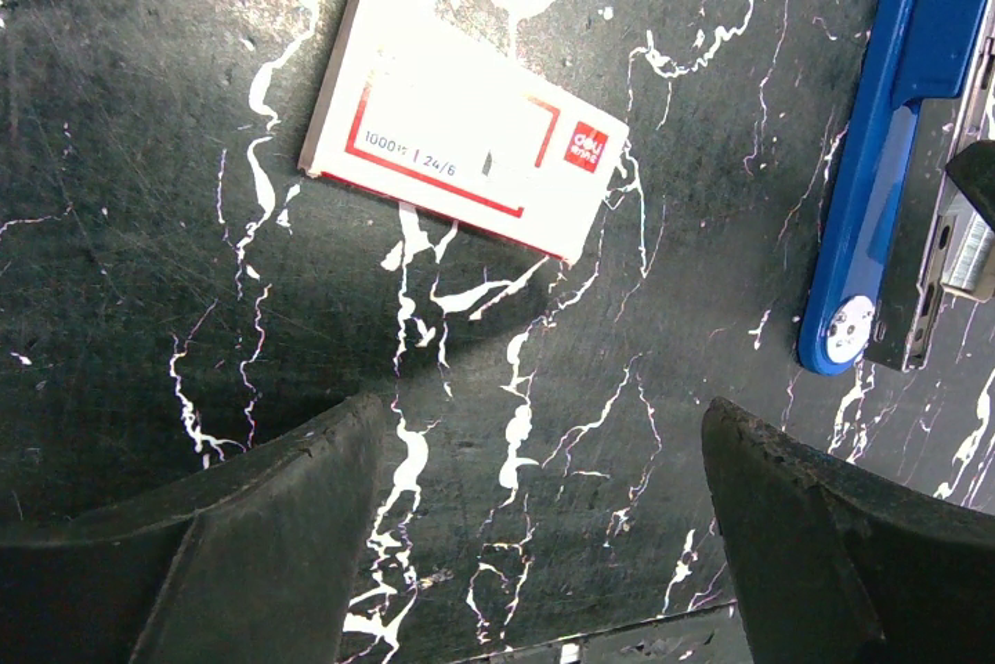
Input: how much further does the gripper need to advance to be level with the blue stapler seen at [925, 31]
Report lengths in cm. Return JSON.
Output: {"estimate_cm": 11.6}
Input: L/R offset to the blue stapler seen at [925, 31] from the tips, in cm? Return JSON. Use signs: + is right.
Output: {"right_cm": 12.4}
